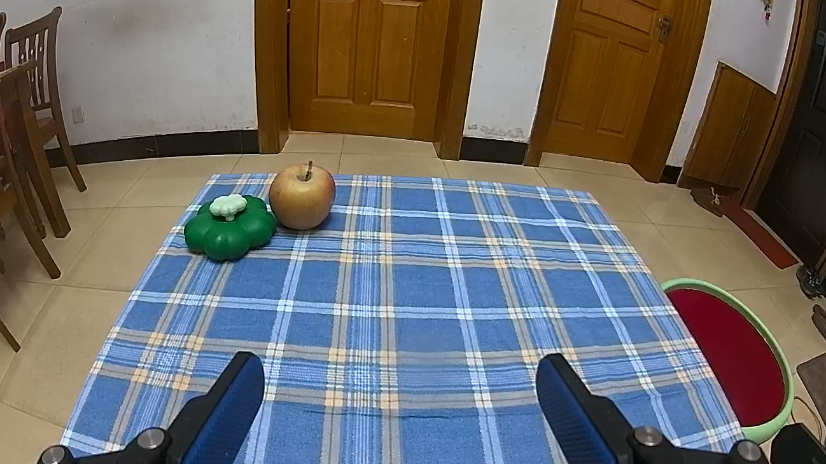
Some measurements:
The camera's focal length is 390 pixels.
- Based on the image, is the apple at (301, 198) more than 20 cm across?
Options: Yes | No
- No
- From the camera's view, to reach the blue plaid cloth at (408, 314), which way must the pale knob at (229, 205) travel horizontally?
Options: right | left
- right
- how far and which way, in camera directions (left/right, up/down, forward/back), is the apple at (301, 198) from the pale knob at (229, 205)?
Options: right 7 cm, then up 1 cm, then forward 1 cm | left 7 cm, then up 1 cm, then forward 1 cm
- right 7 cm, then up 1 cm, then forward 1 cm
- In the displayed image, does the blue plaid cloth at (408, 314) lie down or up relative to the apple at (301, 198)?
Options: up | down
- down
